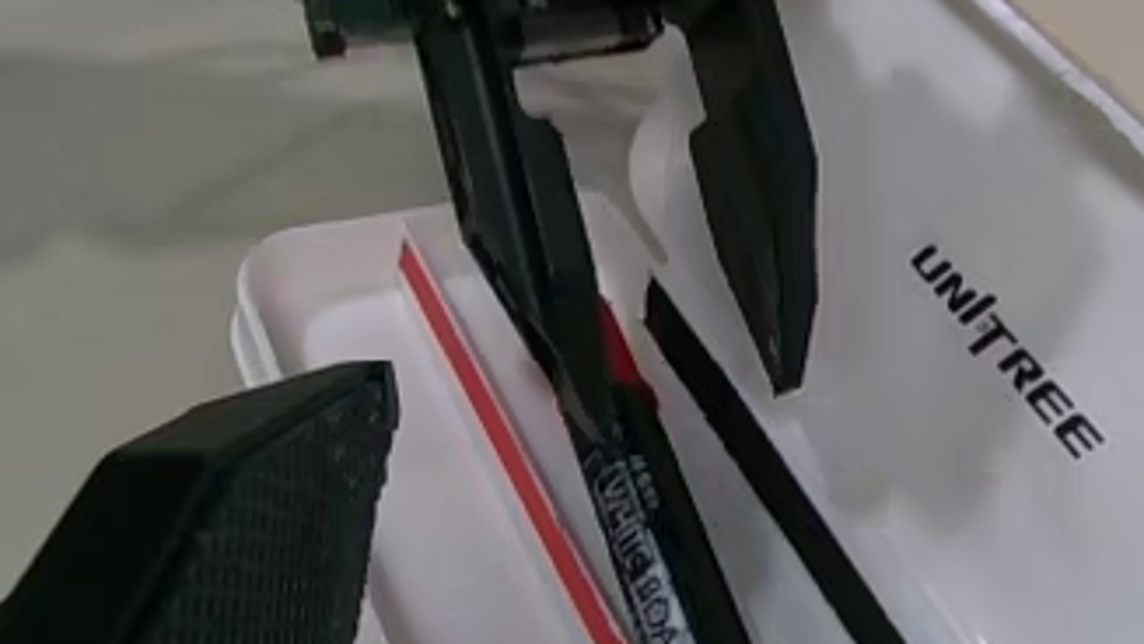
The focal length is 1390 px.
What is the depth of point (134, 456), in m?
0.075
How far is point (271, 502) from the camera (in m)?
0.079
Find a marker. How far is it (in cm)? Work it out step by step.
Location: (673, 593)
Edge pixels: (616, 611), (720, 569)
Size in the image = sqrt((720 - 616)^2 + (611 - 569)^2) = 112 px
Actual size: about 2.0 cm
Depth = focal length * actual size / size in the image = 1390 * 2.0 / 112 = 24.8 cm
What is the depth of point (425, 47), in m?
0.229
